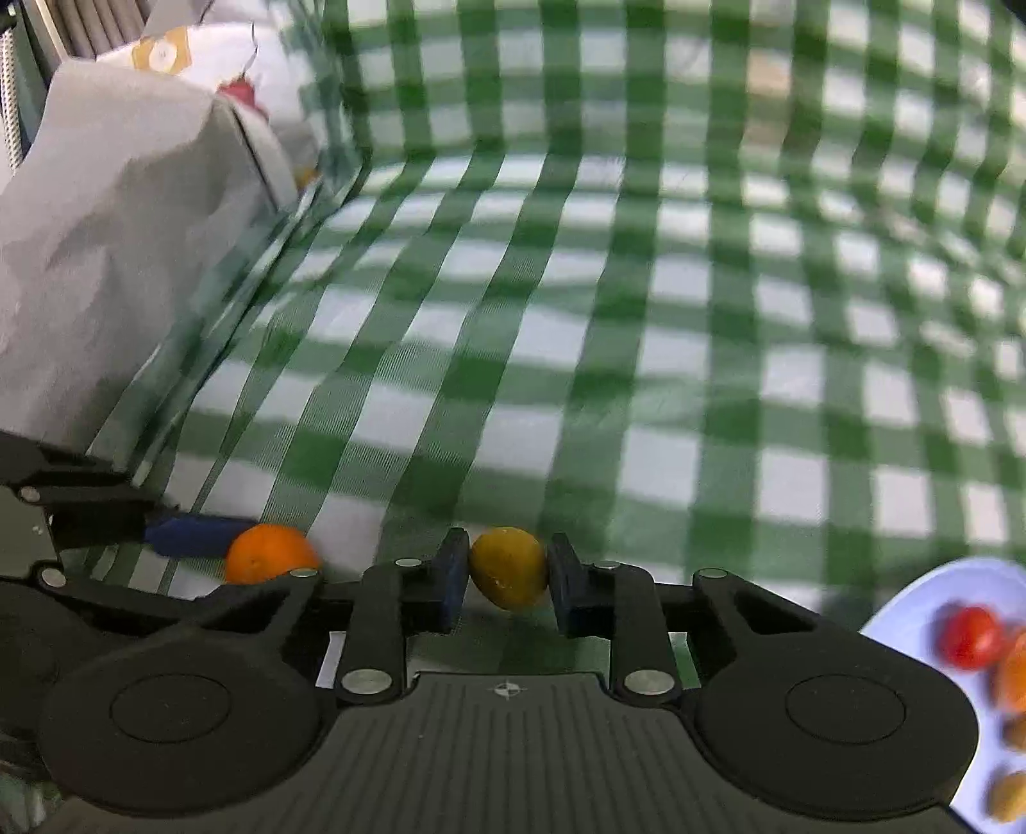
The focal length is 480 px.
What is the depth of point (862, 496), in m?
0.169
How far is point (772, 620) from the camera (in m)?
0.073
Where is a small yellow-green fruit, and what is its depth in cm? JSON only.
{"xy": [508, 568], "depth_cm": 13.4}
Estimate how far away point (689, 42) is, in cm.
24.0
